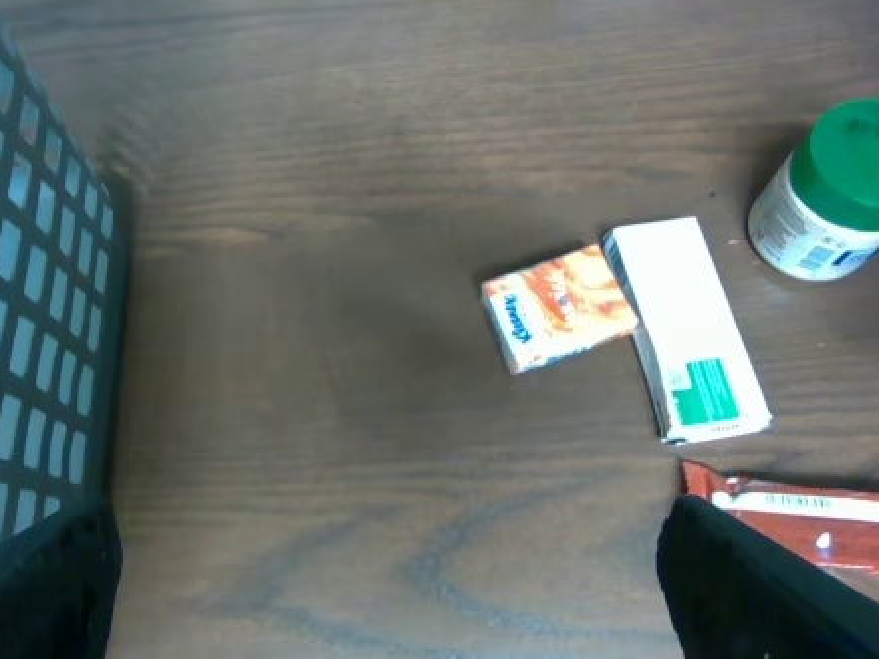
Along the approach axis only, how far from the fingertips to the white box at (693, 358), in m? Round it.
0.23m

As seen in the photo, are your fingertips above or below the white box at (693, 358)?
below

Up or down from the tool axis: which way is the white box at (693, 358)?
down

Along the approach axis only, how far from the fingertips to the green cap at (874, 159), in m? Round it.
0.24m

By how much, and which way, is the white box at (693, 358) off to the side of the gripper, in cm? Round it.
16cm to the right

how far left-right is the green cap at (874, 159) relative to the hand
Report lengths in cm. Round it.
24cm to the right

